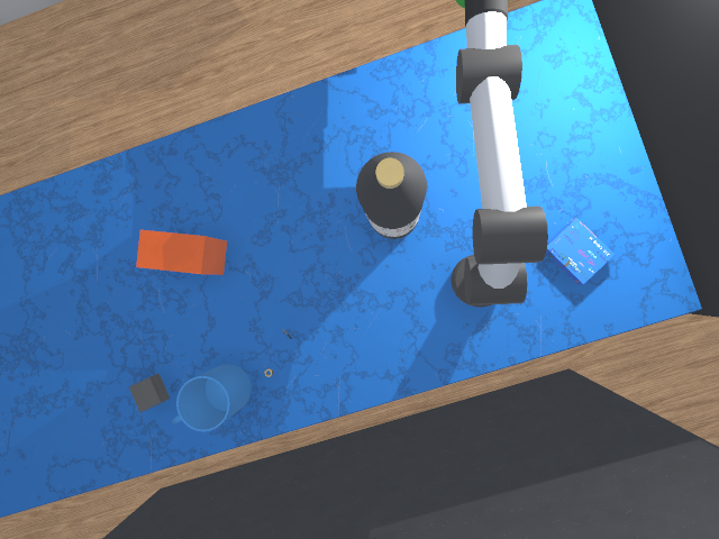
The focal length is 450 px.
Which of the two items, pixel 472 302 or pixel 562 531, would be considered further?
pixel 562 531

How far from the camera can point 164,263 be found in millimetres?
731

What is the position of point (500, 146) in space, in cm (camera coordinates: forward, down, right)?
(54.5, -14.9, 17.1)

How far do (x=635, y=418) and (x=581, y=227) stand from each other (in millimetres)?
622

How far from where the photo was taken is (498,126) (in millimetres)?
551

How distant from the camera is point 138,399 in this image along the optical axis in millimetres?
791

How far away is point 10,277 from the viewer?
855 mm

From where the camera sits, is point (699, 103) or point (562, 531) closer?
point (699, 103)

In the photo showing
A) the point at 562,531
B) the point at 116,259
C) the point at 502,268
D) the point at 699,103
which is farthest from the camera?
the point at 116,259

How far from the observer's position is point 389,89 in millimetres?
798

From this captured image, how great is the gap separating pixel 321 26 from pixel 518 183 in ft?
4.896

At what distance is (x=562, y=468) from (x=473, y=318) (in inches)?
17.76

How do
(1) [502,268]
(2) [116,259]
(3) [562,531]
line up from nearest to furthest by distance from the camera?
1. (1) [502,268]
2. (3) [562,531]
3. (2) [116,259]

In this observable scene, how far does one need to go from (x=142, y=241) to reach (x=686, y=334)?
175.0 centimetres

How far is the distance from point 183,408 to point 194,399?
0.042 meters

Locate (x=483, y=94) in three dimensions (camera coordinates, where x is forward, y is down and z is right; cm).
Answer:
(56.7, -22.0, 15.6)

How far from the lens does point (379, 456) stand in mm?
1357

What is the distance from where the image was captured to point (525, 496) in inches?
35.30

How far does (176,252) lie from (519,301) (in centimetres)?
53.2

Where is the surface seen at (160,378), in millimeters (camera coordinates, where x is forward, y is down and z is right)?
(818, 199, -362)

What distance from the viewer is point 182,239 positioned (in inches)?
28.72

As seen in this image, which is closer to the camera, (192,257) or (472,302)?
(472,302)

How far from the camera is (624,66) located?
29.22 inches
